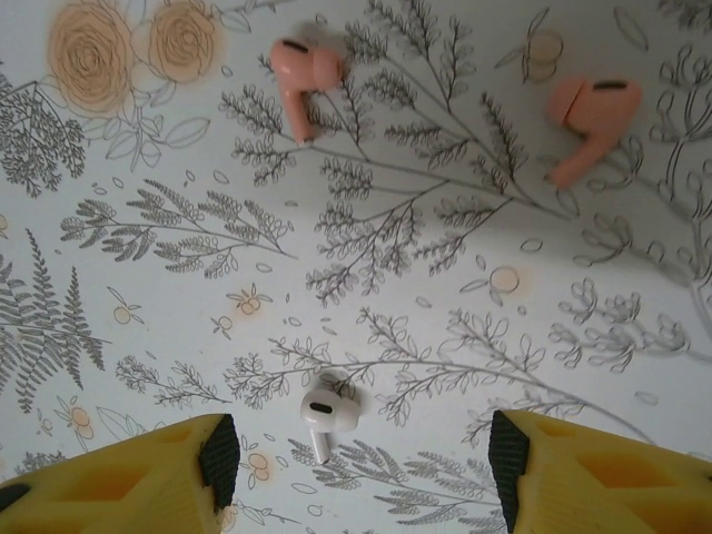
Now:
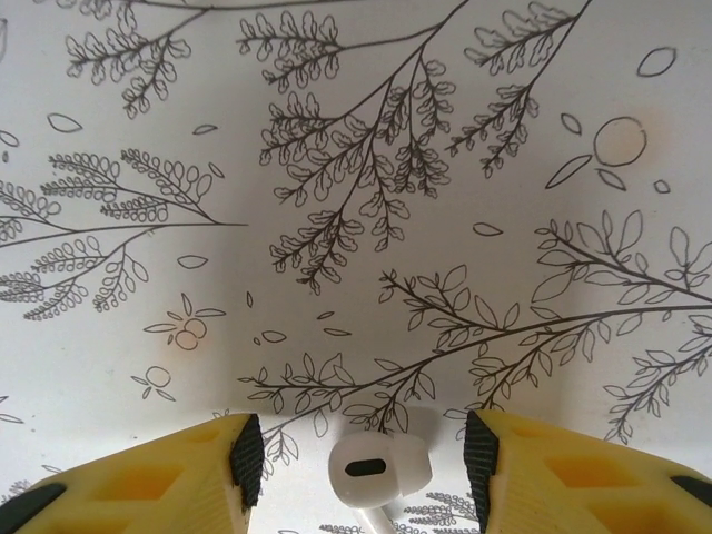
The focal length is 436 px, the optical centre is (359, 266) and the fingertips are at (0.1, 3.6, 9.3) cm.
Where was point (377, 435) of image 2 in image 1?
[334, 394]
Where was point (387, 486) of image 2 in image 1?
[329, 422]
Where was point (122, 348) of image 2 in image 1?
[211, 301]
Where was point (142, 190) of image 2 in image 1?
[249, 223]
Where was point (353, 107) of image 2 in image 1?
[369, 217]
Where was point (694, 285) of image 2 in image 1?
[529, 369]
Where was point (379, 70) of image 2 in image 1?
[388, 204]
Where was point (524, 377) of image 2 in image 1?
[424, 390]
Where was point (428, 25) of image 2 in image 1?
[418, 190]
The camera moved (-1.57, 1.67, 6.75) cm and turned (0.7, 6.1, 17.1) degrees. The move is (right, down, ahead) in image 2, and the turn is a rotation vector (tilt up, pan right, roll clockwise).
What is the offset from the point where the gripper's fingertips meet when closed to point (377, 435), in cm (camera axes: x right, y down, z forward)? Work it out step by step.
In image 1: (334, 394)
Lens distortion: small
Without the rotation = (334, 394) rotated by (-0.7, -6.1, -17.1) degrees = (328, 409)
Parallax in x = 328 − 377 = -49 px
Pixels from centre = 328 − 359 = -31 px
Depth = (focal length × move right − pixels from centre × move ahead) ÷ parallax = (436 × (-1.57) − (-31) × 6.75) ÷ (-49) = (-684.52 − (-209.25)) ÷ (-49) = -475.27 ÷ (-49) = 9.7 cm
Right of the camera = (x − centre x) × depth ÷ focal length = (377 − 359) × 9.7 ÷ 436 = 0.4 cm
Down from the camera = (y − centre y) × depth ÷ focal length = (435 − 266) × 9.7 ÷ 436 = 3.8 cm
Offset = (right, down, depth) − fingertips = (0.4, 3.8, 9.7) − (0.1, 3.6, 9.3) = (0.3, 0.2, 0.4) cm
Would closing now pinch that exact spot? yes
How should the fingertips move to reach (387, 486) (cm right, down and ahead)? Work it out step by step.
In image 1: (329, 422)
Lens distortion: small
Without the rotation = (329, 422) rotated by (-0.7, -6.1, -17.1) degrees = (331, 438)
Parallax in x = 331 − 387 = -56 px
Pixels from centre = 331 − 359 = -28 px
Depth = (focal length × move right − pixels from centre × move ahead) ÷ parallax = (436 × (-1.57) − (-28) × 6.75) ÷ (-56) = (-684.52 − (-189)) ÷ (-56) = -495.52 ÷ (-56) = 8.8 cm
Right of the camera = (x − centre x) × depth ÷ focal length = (387 − 359) × 8.8 ÷ 436 = 0.6 cm
Down from the camera = (y − centre y) × depth ÷ focal length = (486 − 266) × 8.8 ÷ 436 = 4.4 cm
Offset = (right, down, depth) − fingertips = (0.6, 4.4, 8.8) − (0.1, 3.6, 9.3) = (0.5, 0.8, -0.5) cm
Would closing now pinch that exact spot? yes
